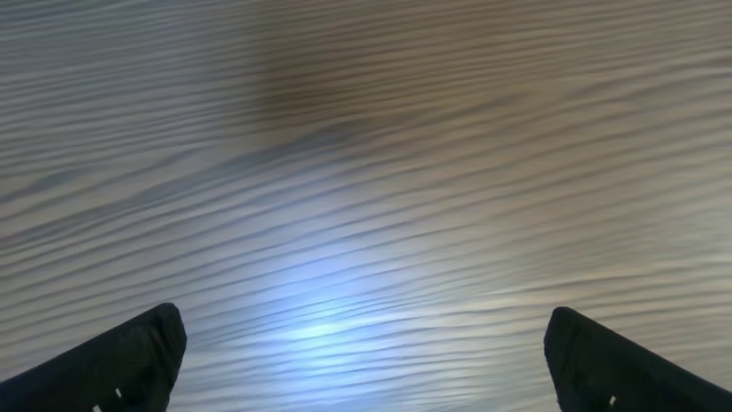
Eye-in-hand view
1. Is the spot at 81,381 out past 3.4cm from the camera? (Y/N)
Y
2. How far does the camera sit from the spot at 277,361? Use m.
0.24m or so.
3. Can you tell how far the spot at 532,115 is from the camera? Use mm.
Approximately 235mm.
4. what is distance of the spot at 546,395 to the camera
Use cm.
Approximately 26cm.
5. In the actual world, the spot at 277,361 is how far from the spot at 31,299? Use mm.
153mm
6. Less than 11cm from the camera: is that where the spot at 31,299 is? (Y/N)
N
